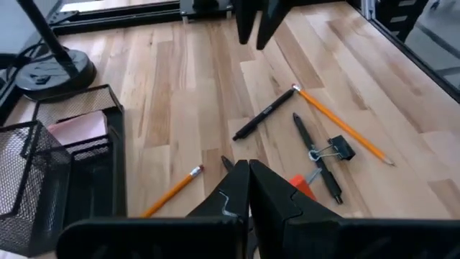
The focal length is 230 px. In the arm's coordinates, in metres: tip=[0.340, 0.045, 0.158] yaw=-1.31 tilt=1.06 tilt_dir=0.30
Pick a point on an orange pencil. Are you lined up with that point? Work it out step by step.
Orange pencil: pixel (376, 151)
Spot straight below the gripper: (253, 258)
Error right in the image ≈ 0.171 m
Error up in the image ≈ 0.124 m
Image right, in the arm's axes = (cos(yaw), sin(yaw)) = (cos(-1.31), sin(-1.31)) = (0.258, -0.966)
Image up, in the arm's axes = (-sin(yaw), cos(yaw)) = (0.966, 0.258)
Move = error right × image right + error up × image up = 0.171 × (0.258, -0.966) + 0.124 × (0.966, 0.258) = (0.164, -0.133) m
Goal = tip + move = (0.340, 0.045) + (0.164, -0.133) = (0.504, -0.088) m
Distance to move = √(0.164² + (-0.133)²) = 0.211 m
Lined up (within 0.02 m)? 0.211 ≥ 0.02, so no
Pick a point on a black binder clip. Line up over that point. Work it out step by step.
Black binder clip: pixel (343, 153)
Spot straight below the gripper: (253, 258)
Error right in the image ≈ 0.122 m
Error up in the image ≈ 0.116 m
Image right, in the arm's axes = (cos(yaw), sin(yaw)) = (cos(-1.31), sin(-1.31)) = (0.258, -0.966)
Image up, in the arm's axes = (-sin(yaw), cos(yaw)) = (0.966, 0.258)
Move = error right × image right + error up × image up = 0.122 × (0.258, -0.966) + 0.116 × (0.966, 0.258) = (0.144, -0.088) m
Goal = tip + move = (0.340, 0.045) + (0.144, -0.088) = (0.484, -0.043) m
Distance to move = √(0.144² + (-0.088)²) = 0.169 m
Lined up to begin with (within 0.02 m)? 0.169 ≥ 0.02, so no
